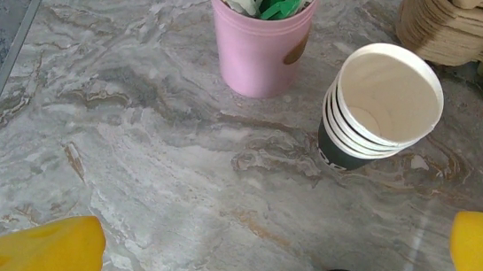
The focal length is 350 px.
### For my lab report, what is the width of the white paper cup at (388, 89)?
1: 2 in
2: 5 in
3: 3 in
3

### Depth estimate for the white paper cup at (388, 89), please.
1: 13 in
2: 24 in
1

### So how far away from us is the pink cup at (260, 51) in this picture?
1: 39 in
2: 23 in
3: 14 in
3

